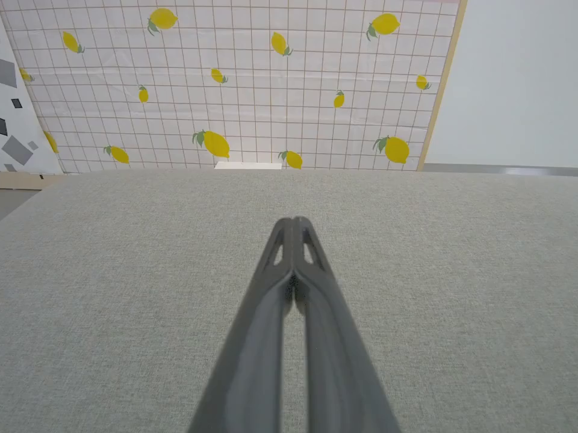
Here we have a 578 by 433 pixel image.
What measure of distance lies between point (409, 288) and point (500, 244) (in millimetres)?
134

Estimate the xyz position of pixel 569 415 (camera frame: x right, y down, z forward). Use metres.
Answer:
(0.181, 0.130, 0.185)

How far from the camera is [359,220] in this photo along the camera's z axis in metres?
0.341

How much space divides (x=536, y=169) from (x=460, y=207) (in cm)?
113.5

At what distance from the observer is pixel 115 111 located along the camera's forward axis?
2.959 ft

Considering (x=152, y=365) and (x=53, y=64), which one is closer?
(x=152, y=365)

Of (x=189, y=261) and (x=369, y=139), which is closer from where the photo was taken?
(x=189, y=261)

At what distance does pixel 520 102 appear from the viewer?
3.339ft

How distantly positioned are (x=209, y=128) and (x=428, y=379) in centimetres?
90.1

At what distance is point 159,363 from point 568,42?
1392 millimetres

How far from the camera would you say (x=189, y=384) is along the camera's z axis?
198mm

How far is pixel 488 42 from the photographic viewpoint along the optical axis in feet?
2.988

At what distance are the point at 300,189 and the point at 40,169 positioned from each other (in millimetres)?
1138

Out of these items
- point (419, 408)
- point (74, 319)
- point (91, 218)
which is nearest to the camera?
point (419, 408)

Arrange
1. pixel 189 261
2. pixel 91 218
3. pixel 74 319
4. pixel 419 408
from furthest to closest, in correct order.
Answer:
1. pixel 91 218
2. pixel 189 261
3. pixel 74 319
4. pixel 419 408

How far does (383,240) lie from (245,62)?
720 millimetres

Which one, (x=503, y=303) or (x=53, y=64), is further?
(x=53, y=64)

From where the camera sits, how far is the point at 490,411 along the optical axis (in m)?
0.188

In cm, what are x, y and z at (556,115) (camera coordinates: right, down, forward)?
(97.6, -37.0, 104.2)

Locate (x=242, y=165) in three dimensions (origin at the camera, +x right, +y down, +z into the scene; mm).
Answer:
(-158, -175, 980)

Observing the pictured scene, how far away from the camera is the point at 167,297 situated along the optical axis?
251mm

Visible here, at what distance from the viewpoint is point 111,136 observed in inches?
37.60

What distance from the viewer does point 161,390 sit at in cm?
19.4
